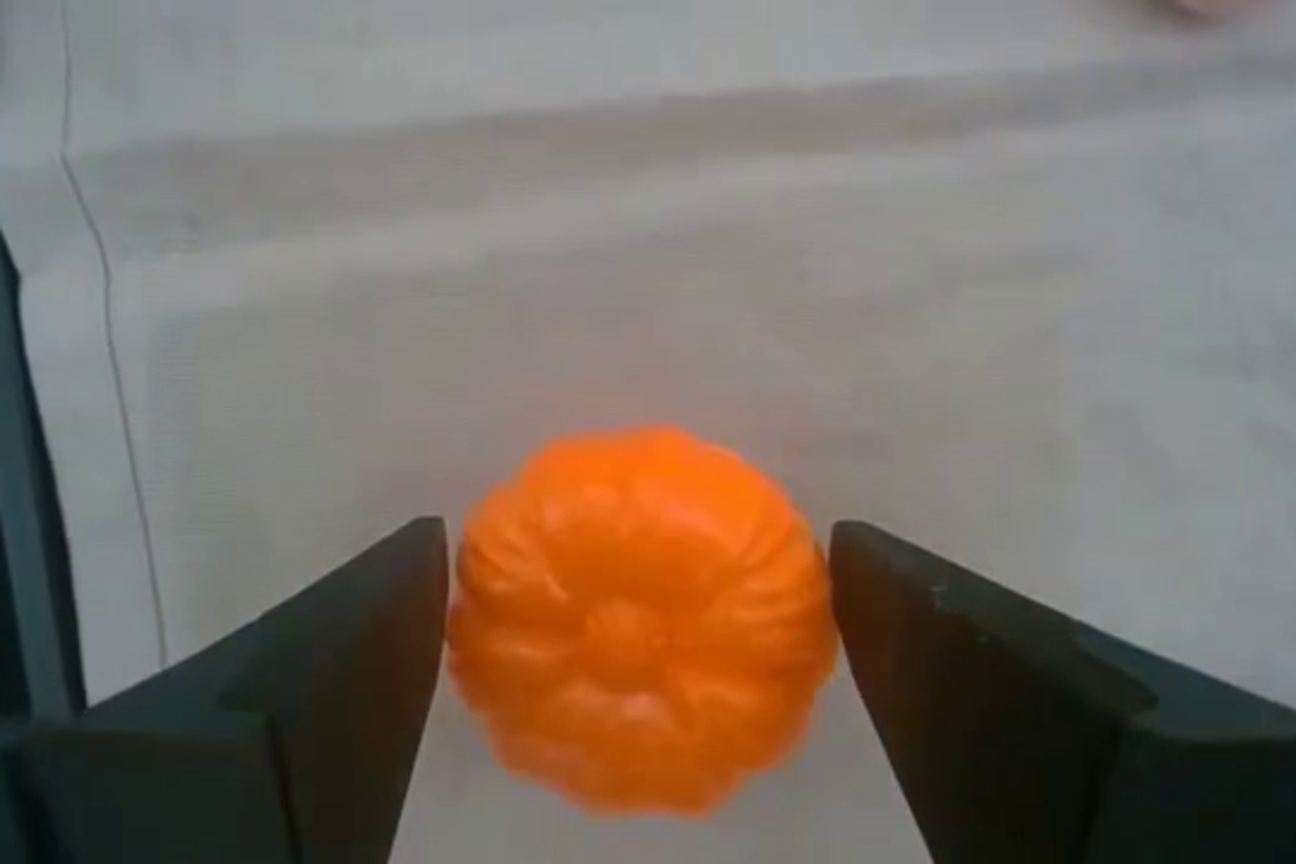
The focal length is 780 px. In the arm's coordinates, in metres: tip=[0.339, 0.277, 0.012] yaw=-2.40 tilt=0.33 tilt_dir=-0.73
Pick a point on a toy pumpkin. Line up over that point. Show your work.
Toy pumpkin: at (632, 610)
Going straight down, the gripper lands at: (655, 559)
Error right in the image ≈ -0.003 m
Error up in the image ≈ -0.004 m
Image right, in the arm's axes = (cos(yaw), sin(yaw)) = (cos(-2.40), sin(-2.40)) = (-0.737, -0.675)
Image up, in the arm's axes = (-sin(yaw), cos(yaw)) = (0.675, -0.737)
Move = error right · image right + error up · image up = -0.003 · (-0.737, -0.675) + (-0.004) · (0.675, -0.737) = (0.000, 0.005) m
Target = tip + move = (0.339, 0.277) + (0.000, 0.005) = (0.339, 0.282) m
Length of the move = √(0.000² + 0.005²) = 0.005 m
Lined up before the move (within 0.02 m)? 0.005 < 0.02, so yes
